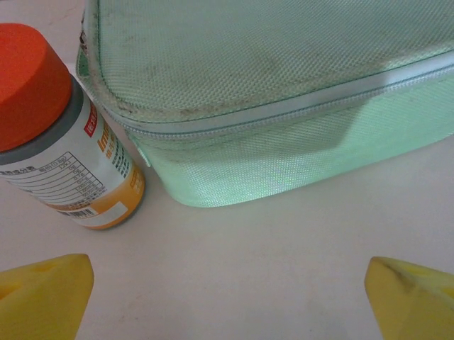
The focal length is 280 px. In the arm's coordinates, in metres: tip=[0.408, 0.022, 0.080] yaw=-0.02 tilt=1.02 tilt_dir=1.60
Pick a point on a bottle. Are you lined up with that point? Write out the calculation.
Bottle: pixel (62, 155)
Spot straight below the gripper: (238, 296)
Gap right in the picture ≈ -0.068 m
Gap up in the picture ≈ 0.043 m
Picture right, in the arm's axes = (cos(yaw), sin(yaw)) = (cos(-0.02), sin(-0.02)) = (1.000, -0.020)
Picture up, in the arm's axes = (-sin(yaw), cos(yaw)) = (0.020, 1.000)
Move = gap right * picture right + gap up * picture up = -0.068 * (1.000, -0.020) + 0.043 * (0.020, 1.000) = (-0.067, 0.044) m
Goal = tip + move = (0.408, 0.022) + (-0.067, 0.044) = (0.341, 0.066) m
Distance to move = sqrt((-0.067)^2 + 0.044^2) = 0.080 m
Lined up (within 0.02 m)? 0.080 >= 0.02, so no
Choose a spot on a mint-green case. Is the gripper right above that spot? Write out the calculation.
Mint-green case: pixel (252, 99)
Spot straight below the gripper: (238, 296)
Gap right in the picture ≈ 0.011 m
Gap up in the picture ≈ 0.052 m
Picture right, in the arm's axes = (cos(yaw), sin(yaw)) = (cos(-0.02), sin(-0.02)) = (1.000, -0.020)
Picture up, in the arm's axes = (-sin(yaw), cos(yaw)) = (0.020, 1.000)
Move = gap right * picture right + gap up * picture up = 0.011 * (1.000, -0.020) + 0.052 * (0.020, 1.000) = (0.012, 0.052) m
Goal = tip + move = (0.408, 0.022) + (0.012, 0.052) = (0.420, 0.074) m
Distance to move = sqrt(0.012^2 + 0.052^2) = 0.053 m
Lined up (within 0.02 m)? 0.053 >= 0.02, so no
